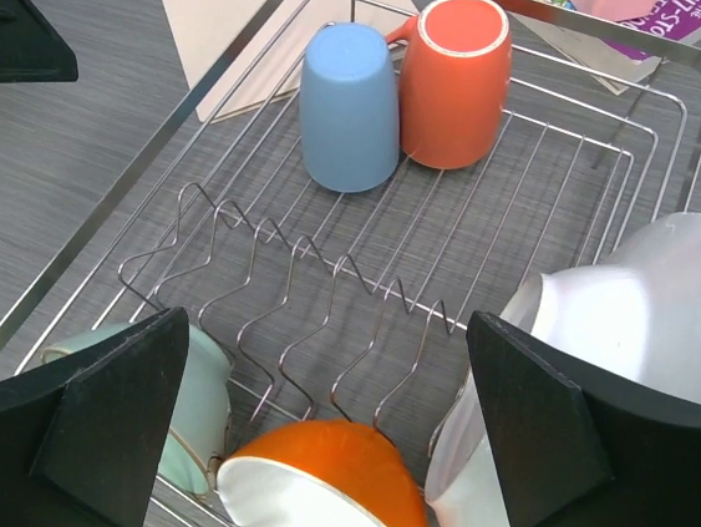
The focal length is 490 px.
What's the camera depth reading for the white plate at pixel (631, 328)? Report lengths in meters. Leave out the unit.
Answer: 0.163
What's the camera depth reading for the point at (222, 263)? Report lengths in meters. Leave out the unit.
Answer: 0.393
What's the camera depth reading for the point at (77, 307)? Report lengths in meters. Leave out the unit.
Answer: 0.383
